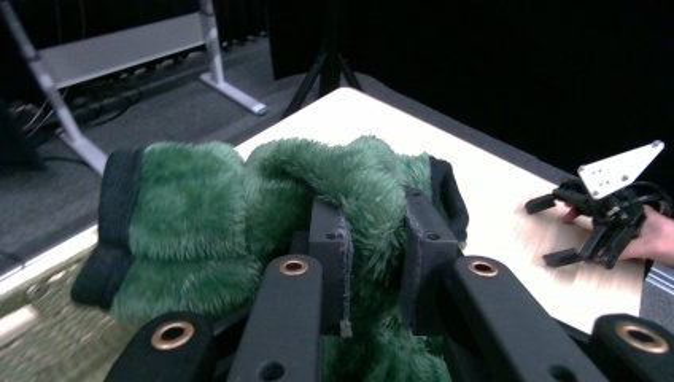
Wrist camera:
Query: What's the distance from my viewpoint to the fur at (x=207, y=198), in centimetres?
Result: 11.1 centimetres.
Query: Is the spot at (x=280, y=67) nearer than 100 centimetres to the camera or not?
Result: Nope.
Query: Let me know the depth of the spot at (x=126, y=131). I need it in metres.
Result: 1.612 metres.
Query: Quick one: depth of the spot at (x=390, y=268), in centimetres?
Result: 9.0 centimetres.
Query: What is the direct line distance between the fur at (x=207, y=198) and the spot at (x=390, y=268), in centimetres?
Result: 6.2 centimetres.
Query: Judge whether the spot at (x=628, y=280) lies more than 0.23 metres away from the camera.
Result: Yep.
